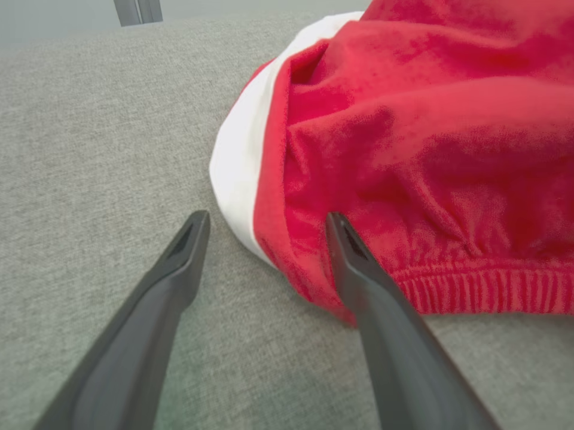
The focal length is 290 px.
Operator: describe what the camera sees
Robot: Two dark gripper fingers reach toward a crumpled red garment with a white strip, lying on a grey fabric-like surface.
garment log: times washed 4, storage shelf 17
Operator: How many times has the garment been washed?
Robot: 4 times
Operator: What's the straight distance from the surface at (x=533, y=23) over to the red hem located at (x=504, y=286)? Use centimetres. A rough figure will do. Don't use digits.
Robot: ten centimetres
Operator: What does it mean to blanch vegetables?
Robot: Boil briefly, then chill in ice water
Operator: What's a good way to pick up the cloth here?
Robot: Pinch a raised fold near the edge and lift slowly so it doesn't slip.
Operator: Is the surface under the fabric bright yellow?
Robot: No, it's grey.
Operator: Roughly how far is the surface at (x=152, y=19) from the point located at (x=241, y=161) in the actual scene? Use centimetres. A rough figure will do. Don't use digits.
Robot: fifty-four centimetres
